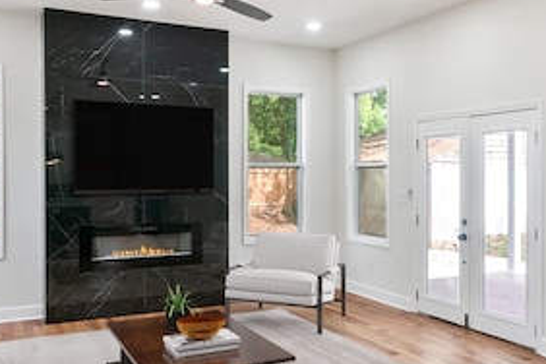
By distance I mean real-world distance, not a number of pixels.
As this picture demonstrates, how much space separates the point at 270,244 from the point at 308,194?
54.1 inches

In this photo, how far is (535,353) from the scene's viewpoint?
465 cm

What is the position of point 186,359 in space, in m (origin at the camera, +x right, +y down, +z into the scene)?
(-0.48, 0.99, 3.38)

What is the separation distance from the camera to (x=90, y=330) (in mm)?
5573

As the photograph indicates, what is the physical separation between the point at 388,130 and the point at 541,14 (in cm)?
222

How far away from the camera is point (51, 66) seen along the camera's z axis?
5797mm

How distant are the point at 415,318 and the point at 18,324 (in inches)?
150

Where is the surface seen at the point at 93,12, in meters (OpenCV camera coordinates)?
(-1.73, -1.64, 5.90)

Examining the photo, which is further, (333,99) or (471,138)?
(333,99)

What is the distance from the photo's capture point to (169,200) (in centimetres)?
633

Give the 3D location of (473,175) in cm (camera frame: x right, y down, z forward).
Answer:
(181, -6, 535)

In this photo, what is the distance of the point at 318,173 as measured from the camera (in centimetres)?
737

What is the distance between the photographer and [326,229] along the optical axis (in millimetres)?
7402

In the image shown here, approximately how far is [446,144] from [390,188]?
0.99m

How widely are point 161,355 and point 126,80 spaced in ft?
11.1

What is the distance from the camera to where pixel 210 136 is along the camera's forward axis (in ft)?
21.3

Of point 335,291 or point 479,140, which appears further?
point 335,291

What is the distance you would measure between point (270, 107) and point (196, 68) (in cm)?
115

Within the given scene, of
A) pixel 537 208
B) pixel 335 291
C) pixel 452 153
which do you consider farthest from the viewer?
pixel 335 291

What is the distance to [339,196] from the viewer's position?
7.38 meters

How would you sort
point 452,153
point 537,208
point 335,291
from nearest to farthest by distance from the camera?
point 537,208 → point 452,153 → point 335,291

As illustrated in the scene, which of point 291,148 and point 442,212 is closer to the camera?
point 442,212

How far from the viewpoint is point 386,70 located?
6547mm
